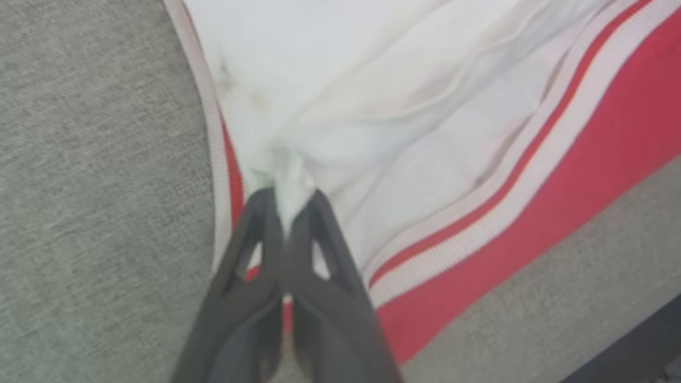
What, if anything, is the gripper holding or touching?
The gripper is pinching a bit of white fabric between its dark fingertips.
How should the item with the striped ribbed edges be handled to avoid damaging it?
Pinch the fabric gently and lift it slowly so it doesn't snag or stretch.
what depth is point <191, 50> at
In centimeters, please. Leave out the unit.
14.9
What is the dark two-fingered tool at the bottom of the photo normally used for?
Grasping and picking up objects
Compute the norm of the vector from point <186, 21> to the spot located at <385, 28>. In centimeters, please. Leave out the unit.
5.4
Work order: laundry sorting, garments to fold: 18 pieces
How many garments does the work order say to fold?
18 pieces
